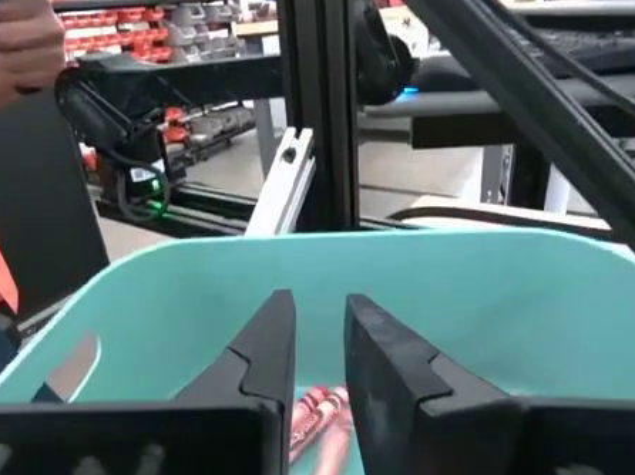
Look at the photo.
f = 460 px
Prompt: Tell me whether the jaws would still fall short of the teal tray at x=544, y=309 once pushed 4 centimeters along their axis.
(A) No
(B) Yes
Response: (B) Yes

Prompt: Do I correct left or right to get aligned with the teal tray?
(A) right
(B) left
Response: (A) right

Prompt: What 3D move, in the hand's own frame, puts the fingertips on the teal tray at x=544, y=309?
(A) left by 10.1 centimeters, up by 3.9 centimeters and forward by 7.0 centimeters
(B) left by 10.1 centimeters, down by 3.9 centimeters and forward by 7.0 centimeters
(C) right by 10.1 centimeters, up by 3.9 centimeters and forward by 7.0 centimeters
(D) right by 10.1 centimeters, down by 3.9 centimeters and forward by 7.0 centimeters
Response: (D) right by 10.1 centimeters, down by 3.9 centimeters and forward by 7.0 centimeters

